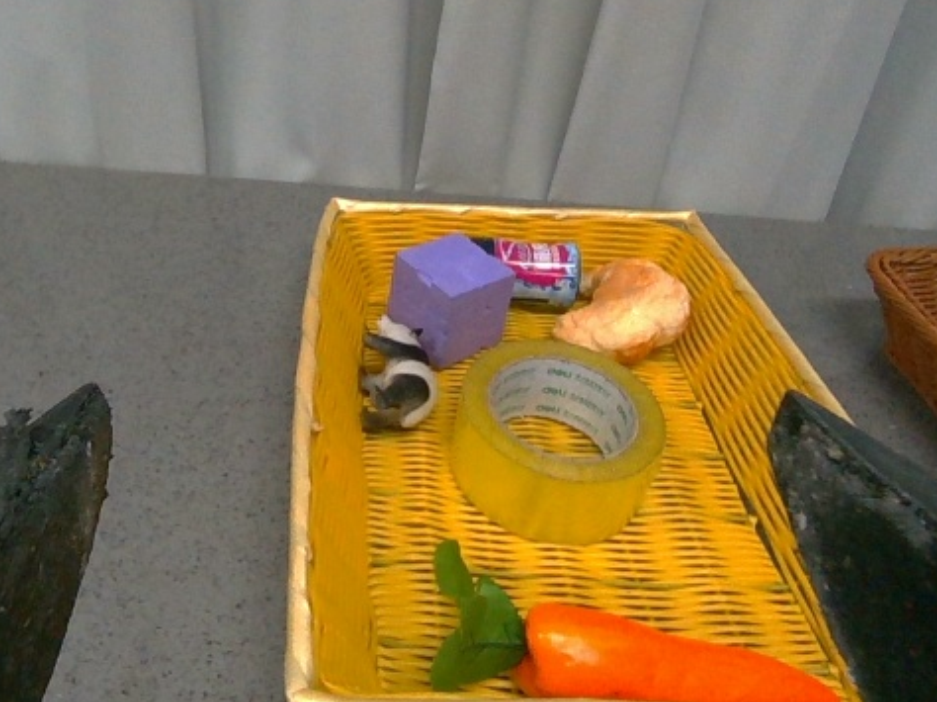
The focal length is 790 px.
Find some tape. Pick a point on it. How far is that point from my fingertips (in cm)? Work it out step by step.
Where the fingertips would meet: at (440, 414), depth ~ 10.2 cm
Tape: at (552, 497), depth ~ 39.6 cm
Ahead = object depth - fingertip depth = 39.6 - 10.2 = 29.4 cm
Right of the fingertips ~ 8.6 cm
Down from the fingertips ~ 9.5 cm
Total distance = sqrt(ahead**2 + right**2 + down**2) = sqrt(29.4**2 + 8.6**2 + 9.5**2) = 32.1 cm
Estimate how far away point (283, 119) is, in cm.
72.5
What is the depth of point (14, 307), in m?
0.57
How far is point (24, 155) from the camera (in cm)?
75.6
